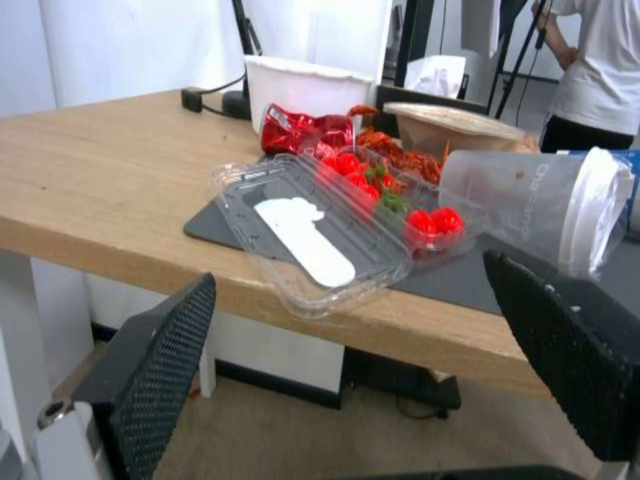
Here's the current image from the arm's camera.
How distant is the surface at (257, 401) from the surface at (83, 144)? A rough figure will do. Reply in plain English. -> Straight line: 83 cm.
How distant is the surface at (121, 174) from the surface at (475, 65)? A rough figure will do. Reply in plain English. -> Straight line: 264 cm.
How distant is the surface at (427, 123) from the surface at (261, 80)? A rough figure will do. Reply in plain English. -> Straight line: 24 cm.
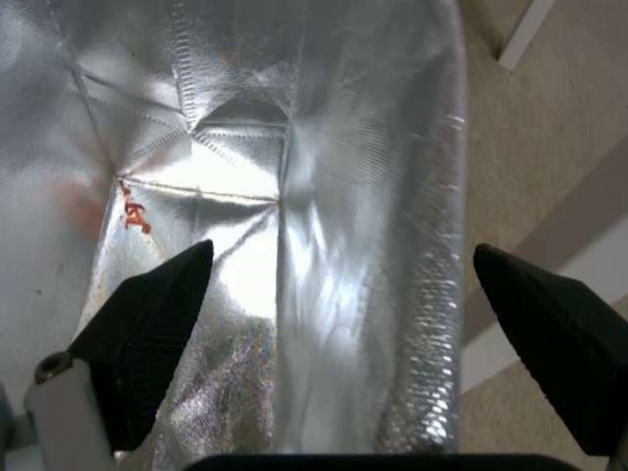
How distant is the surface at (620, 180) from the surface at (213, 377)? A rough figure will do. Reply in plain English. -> Straight line: 29 cm.
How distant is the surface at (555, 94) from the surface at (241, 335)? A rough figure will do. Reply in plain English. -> Straight line: 63 cm.
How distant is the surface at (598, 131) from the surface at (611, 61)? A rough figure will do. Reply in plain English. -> Straight line: 22 cm.
